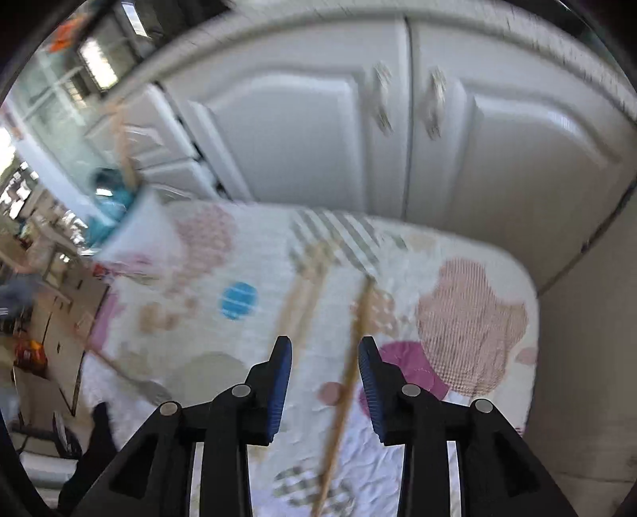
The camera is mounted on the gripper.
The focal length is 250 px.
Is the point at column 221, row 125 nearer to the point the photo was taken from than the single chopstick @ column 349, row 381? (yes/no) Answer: no
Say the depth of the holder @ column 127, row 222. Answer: roughly 18.6cm
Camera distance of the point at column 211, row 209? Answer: roughly 32.2cm
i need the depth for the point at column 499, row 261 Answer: roughly 21.3cm
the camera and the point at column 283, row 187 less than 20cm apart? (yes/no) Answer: no
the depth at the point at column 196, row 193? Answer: roughly 54.3cm
